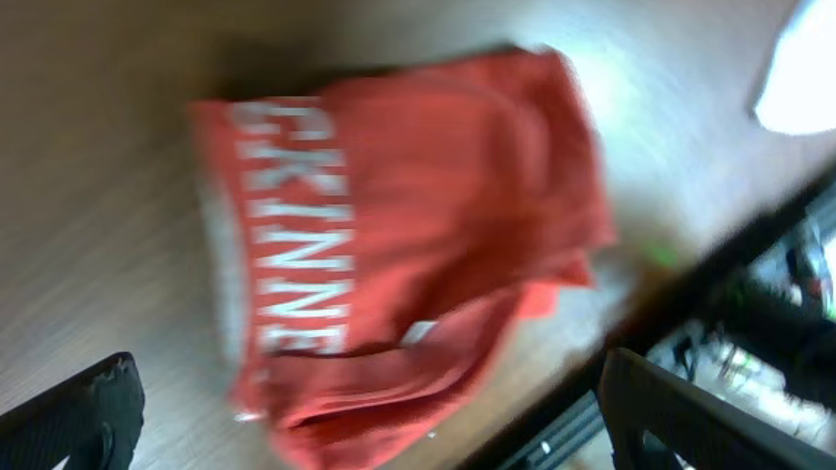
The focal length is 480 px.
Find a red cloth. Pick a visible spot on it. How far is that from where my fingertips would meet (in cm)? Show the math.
Where the fingertips would meet: pixel (370, 376), depth ~ 9.5 cm
Red cloth: pixel (410, 180), depth ~ 24.6 cm
Ahead = object depth - fingertip depth = 24.6 - 9.5 = 15.1 cm
Right of the fingertips ~ 1.9 cm
Down from the fingertips ~ -4.8 cm
Straight-line distance = sqrt(ahead**2 + right**2 + down**2) = sqrt(15.1**2 + 1.9**2 + (-4.8)**2) = 16.0 cm
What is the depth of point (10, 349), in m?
0.250
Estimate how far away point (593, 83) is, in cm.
31.7
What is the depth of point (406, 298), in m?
0.264
